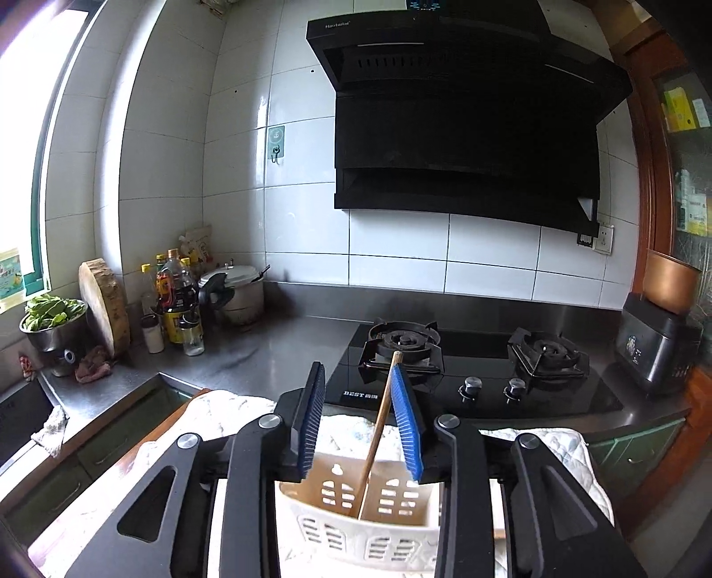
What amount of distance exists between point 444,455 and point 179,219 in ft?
3.78

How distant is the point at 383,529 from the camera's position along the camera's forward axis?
0.483 ft

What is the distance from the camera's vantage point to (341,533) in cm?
16.5

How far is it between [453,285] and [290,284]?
0.57 meters

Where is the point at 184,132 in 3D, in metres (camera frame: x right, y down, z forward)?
(-0.690, -0.688, 0.784)

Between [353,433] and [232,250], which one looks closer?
[353,433]

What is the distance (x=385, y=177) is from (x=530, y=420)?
755mm

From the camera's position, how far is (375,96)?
65.9cm

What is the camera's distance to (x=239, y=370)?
0.63m

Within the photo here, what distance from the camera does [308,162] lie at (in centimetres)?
86.4

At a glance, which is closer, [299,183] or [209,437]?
[209,437]

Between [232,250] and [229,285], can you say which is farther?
[232,250]

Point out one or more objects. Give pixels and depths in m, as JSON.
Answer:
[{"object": "stick", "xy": [378, 427], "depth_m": 0.198}, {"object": "holder", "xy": [365, 525], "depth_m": 0.148}]

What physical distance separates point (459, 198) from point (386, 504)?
2.554ft

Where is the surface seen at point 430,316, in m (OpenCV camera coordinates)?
(0.255, 0.047, 0.903)

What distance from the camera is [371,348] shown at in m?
0.68

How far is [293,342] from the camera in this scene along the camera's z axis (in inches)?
31.26

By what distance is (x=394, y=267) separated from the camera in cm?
91.0
